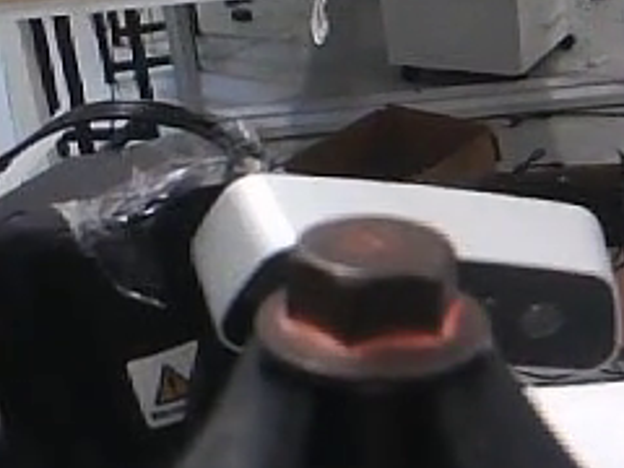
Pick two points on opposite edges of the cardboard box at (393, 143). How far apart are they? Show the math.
Actual span ~ 33.5 cm
Edges: (322, 138), (496, 152)
Apparent span = sqrt((496 - 322)**2 + (152 - 138)**2) = 175 px
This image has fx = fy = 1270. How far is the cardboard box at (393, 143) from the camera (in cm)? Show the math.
Depth = focal length * actual span / apparent span = 1270 * 33.5 / 175 = 243.1 cm
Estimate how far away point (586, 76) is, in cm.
327.2
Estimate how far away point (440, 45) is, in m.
3.39
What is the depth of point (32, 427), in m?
0.26
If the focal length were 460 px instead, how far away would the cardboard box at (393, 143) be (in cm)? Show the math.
Depth = focal length * actual span / apparent span = 460 * 33.5 / 175 = 88.1 cm
